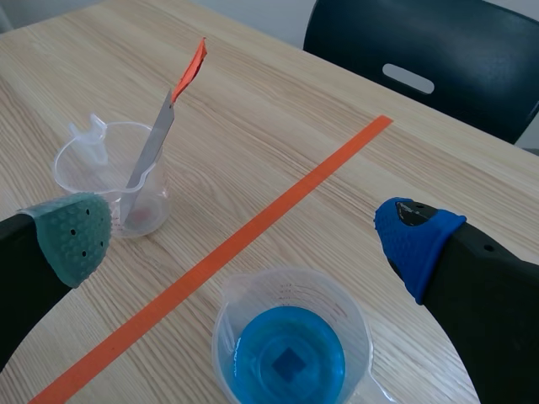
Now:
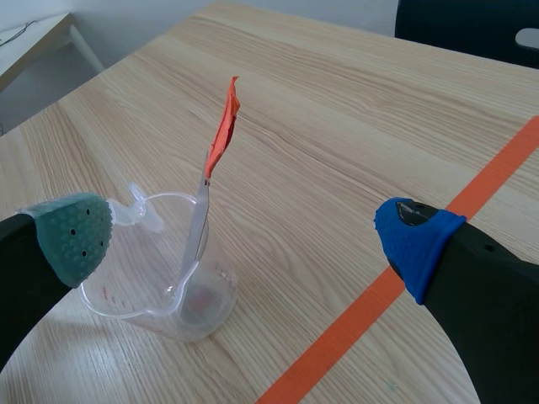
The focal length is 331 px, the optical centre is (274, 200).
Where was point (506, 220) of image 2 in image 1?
[356, 172]
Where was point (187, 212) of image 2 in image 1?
[140, 138]
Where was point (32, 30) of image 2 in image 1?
out of view
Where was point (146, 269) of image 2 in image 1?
[99, 182]
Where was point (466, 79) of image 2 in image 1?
[345, 86]
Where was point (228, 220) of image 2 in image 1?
[163, 161]
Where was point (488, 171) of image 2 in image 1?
[349, 144]
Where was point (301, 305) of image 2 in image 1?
[220, 217]
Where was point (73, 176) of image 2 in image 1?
[2, 116]
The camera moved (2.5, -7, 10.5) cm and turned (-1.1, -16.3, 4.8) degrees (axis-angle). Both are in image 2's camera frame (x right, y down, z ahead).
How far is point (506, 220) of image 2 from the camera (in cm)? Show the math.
Match in image 1: (356, 172)
Lens distortion: small
Without the rotation = (356, 172) rotated by (1.1, 16.3, -4.8) degrees = (464, 150)
Shift in y = 150 - 220 = -70 px
Pixels from centre = 150 - 200 = -50 px
Depth = (focal length * move down - pixels from centre * move ahead) / shift = (331 * (-7) - (-50) * 10.5) / (-70) = (-2317 - (-525)) / (-70) = -1792 / (-70) = 25.6 cm
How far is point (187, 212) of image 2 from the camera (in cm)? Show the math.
Match in image 1: (140, 138)
Lens distortion: small
Without the rotation = (140, 138) rotated by (1.1, 16.3, -4.8) degrees = (236, 143)
Shift in y = 143 - 212 = -69 px
Pixels from centre = 143 - 200 = -57 px
Depth = (focal length * move down - pixels from centre * move ahead) / shift = (331 * (-7) - (-57) * 10.5) / (-69) = (-2317 - (-598.5)) / (-69) = -1718.5 / (-69) = 24.9 cm
